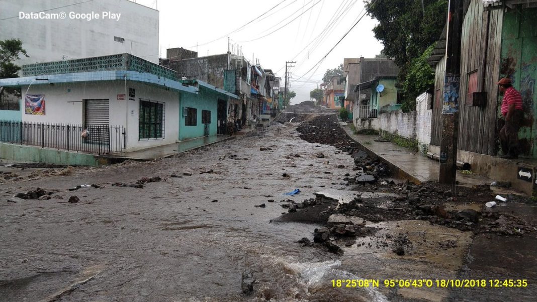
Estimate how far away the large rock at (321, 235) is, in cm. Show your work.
Endpoints: (313, 235), (330, 235)
Real size ≈ 20.2 cm
Apparent size = 330 - 313 = 17 px
Focal length ≈ 330 px
Depth = focal length * real size / apparent size = 330 * 20.2 / 17 = 392.1 cm
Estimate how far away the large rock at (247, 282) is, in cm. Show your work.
Endpoints: (249, 270), (247, 294)
Real size ≈ 22.8 cm
Apparent size = sqrt((249 - 247)^2 + (294 - 270)^2) = 24 px
Depth = focal length * real size / apparent size = 330 * 22.8 / 24 = 313.5 cm
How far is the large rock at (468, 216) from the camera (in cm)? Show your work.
Endpoints: (456, 213), (478, 218)
Real size ≈ 31.1 cm
Apparent size = sqrt((478 - 456)^2 + (218 - 213)^2) = 23 px
Depth = focal length * real size / apparent size = 330 * 31.1 / 23 = 446.2 cm
